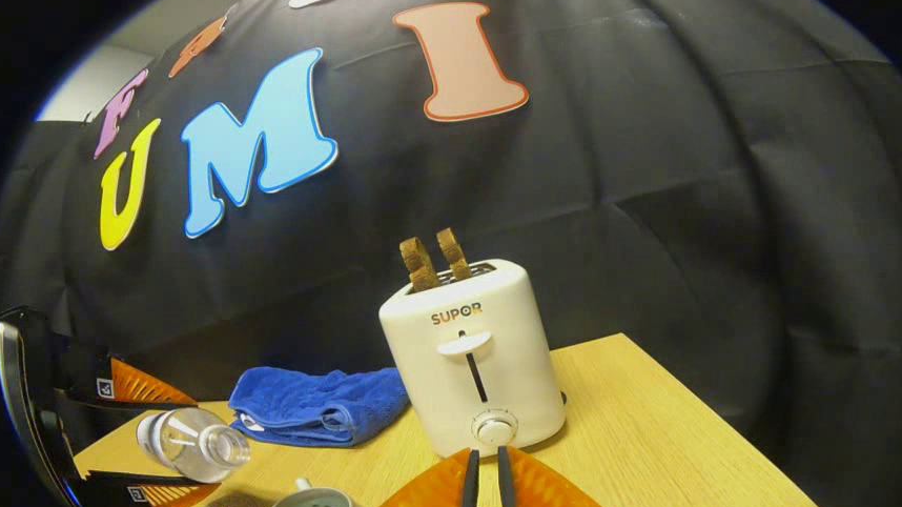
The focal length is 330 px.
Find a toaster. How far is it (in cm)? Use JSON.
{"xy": [462, 327], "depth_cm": 22.8}
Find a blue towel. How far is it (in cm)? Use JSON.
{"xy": [298, 408], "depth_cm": 37.9}
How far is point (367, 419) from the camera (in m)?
0.320
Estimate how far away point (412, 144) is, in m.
0.427
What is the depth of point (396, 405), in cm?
37.2
